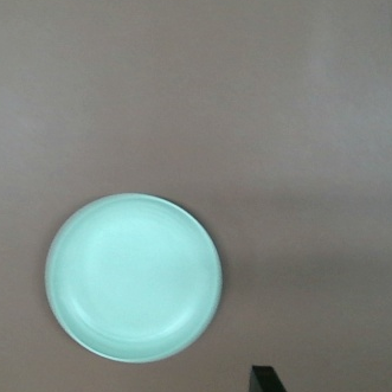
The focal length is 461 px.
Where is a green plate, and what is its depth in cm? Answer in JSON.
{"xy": [133, 277], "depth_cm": 55.2}
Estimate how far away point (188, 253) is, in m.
0.549
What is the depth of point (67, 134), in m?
0.535
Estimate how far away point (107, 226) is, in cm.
54.5
